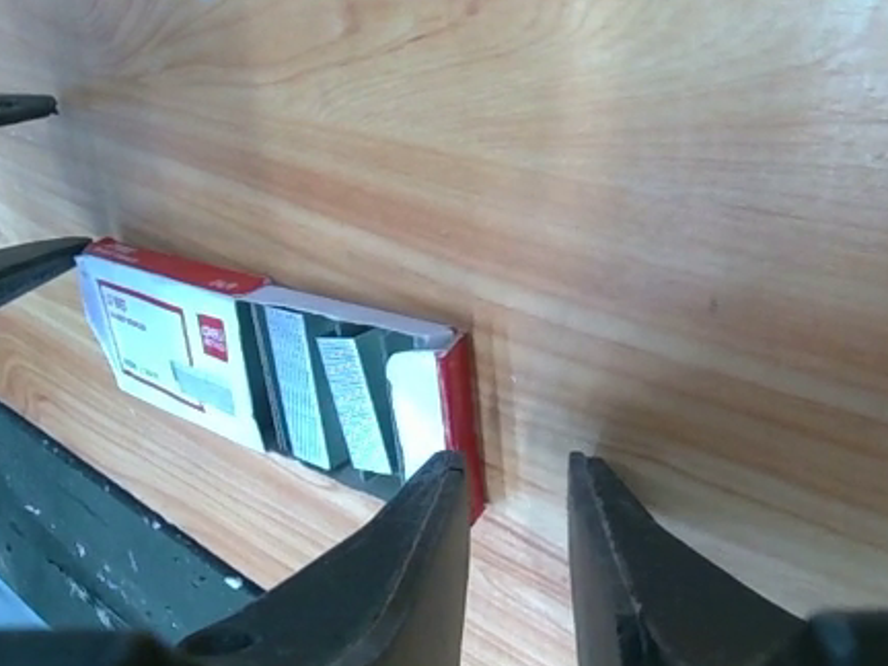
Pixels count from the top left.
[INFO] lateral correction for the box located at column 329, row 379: left by 3.2cm
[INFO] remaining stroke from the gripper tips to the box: 2.7cm
